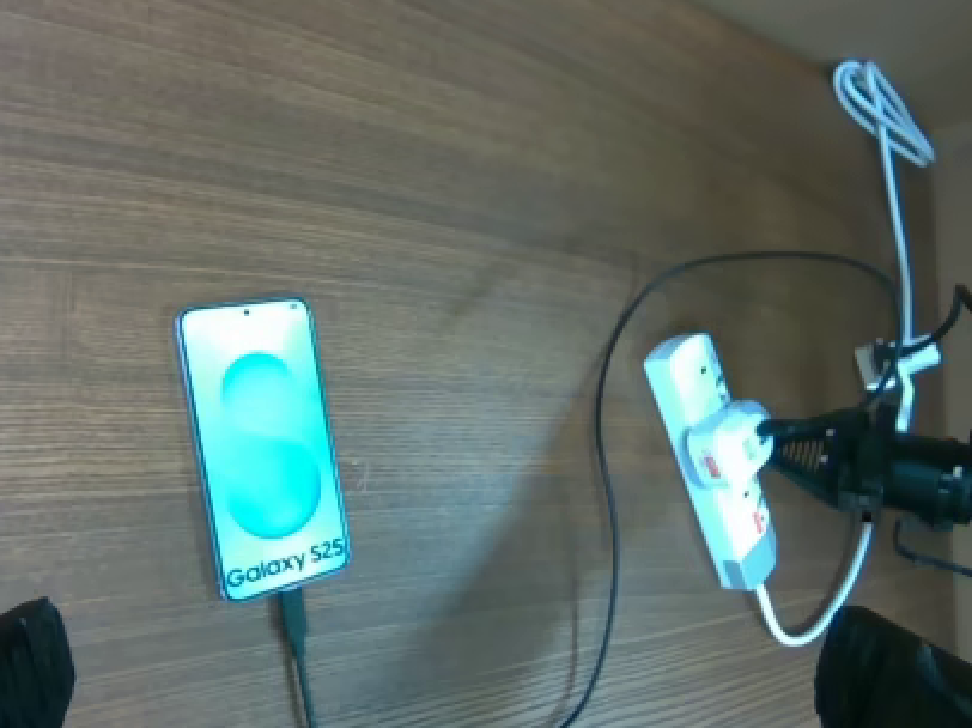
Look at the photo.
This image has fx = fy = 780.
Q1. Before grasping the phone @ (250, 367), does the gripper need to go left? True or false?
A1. true

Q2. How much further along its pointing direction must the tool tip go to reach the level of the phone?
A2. 27.4 cm

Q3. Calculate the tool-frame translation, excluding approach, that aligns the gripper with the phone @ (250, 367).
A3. left 10.2 cm / down 9.5 cm

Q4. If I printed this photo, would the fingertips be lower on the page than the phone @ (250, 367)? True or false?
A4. true

